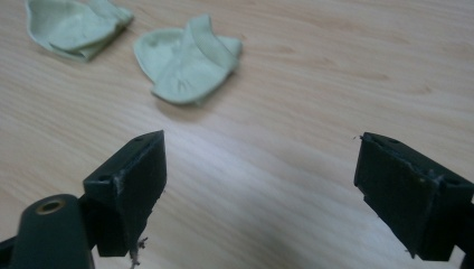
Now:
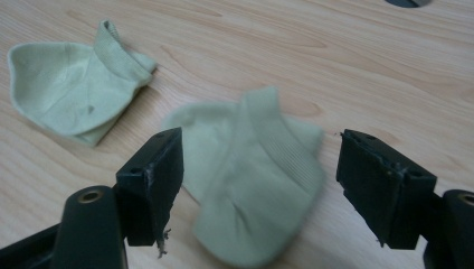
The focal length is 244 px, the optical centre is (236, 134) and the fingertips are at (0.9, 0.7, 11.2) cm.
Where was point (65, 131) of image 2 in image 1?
[67, 46]
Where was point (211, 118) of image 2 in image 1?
[169, 39]
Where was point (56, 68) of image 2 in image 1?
[59, 18]
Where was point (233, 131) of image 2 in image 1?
[181, 42]
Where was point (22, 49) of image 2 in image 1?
[35, 2]
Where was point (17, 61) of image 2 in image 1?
[32, 8]
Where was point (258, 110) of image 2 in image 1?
[197, 27]
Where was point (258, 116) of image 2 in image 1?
[197, 30]
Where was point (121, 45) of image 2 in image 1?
out of view
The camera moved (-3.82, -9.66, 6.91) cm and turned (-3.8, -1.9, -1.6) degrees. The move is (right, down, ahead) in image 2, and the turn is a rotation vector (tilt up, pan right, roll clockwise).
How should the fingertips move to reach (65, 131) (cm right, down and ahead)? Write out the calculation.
In image 1: (67, 46)
Lens distortion: small
Without the rotation = (67, 46) rotated by (3.8, 1.9, 1.6) degrees = (77, 25)
Disparity in y = 25 − 131 = -106 px
Pixels from centre = 25 − 134 = -109 px
Depth = (focal length × move down − pixels from centre × move ahead) / disparity = (244 × (-9.66) − (-109) × 6.91) / (-106) = (-2357.04 − (-753.19)) / (-106) = -1603.85 / (-106) = 15.1 cm
Right of the camera = (x − centre x) × depth / focal length = (65 − 236) × 15.1 / 244 = -10.6 cm
Down from the camera = (y − centre y) × depth / focal length = (131 − 134) × 15.1 / 244 = -0.2 cm
Offset = (right, down, depth) − fingertips = (-10.6, -0.2, 15.1) − (0.9, 0.7, 11.2) = (-11.5, -0.9, 3.9) cm
Would closing now pinch that exact spot? no
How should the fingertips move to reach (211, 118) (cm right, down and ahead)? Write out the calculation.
In image 1: (169, 39)
Lens distortion: small
Without the rotation = (169, 39) rotated by (3.8, 1.9, 1.6) degrees = (179, 19)
Disparity in y = 19 − 118 = -99 px
Pixels from centre = 19 − 134 = -115 px
Depth = (focal length × move down − pixels from centre × move ahead) / disparity = (244 × (-9.66) − (-115) × 6.91) / (-99) = (-2357.04 − (-794.65)) / (-99) = -1562.39 / (-99) = 15.8 cm
Right of the camera = (x − centre x) × depth / focal length = (211 − 236) × 15.8 / 244 = -1.6 cm
Down from the camera = (y − centre y) × depth / focal length = (118 − 134) × 15.8 / 244 = -1.0 cm
Offset = (right, down, depth) − fingertips = (-1.6, -1.0, 15.8) − (0.9, 0.7, 11.2) = (-2.5, -1.7, 4.6) cm
Would closing now pinch that exact spot? no
